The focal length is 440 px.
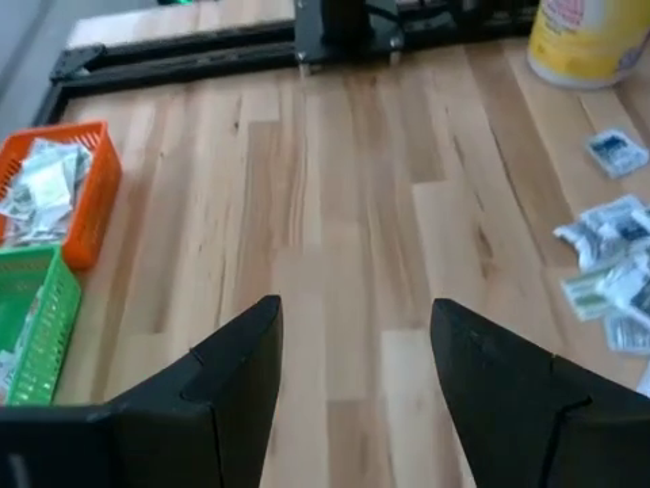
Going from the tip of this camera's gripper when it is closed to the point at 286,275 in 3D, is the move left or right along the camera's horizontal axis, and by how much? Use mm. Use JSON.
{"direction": "left", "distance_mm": 44}

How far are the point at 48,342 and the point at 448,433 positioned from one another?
30.8 cm

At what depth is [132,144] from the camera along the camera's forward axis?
49.7cm

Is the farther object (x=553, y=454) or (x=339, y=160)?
(x=339, y=160)

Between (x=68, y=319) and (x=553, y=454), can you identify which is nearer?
(x=553, y=454)

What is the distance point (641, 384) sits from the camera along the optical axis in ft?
0.971

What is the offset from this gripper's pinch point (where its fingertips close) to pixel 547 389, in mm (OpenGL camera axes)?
(22, -1, 46)

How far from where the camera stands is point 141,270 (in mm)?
403

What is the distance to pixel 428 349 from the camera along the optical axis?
33.0cm

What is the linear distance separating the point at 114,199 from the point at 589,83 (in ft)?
1.629

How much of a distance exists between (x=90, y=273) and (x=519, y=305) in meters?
0.378

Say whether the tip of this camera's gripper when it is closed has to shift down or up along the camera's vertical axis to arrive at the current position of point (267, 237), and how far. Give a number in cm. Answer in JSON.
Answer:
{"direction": "up", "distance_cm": 2.6}

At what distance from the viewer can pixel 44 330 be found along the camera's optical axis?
332 millimetres

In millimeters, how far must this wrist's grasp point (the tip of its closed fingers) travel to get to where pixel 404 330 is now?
241

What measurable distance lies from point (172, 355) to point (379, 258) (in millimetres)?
189

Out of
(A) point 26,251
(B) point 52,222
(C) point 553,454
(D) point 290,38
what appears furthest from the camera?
(D) point 290,38

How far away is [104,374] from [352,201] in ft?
0.849

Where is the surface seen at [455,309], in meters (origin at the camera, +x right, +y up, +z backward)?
(0.029, -0.015, -0.097)

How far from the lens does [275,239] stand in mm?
403

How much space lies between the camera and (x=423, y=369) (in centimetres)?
32.3

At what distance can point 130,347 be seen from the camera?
364 mm

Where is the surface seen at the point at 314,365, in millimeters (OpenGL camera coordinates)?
(-8, -93, -336)

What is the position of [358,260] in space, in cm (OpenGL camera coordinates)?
(2.8, -1.5, -37.9)

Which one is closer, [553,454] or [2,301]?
[553,454]

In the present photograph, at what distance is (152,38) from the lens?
574mm

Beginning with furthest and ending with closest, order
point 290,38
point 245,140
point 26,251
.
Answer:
point 290,38 → point 245,140 → point 26,251

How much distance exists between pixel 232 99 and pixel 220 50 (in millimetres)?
89
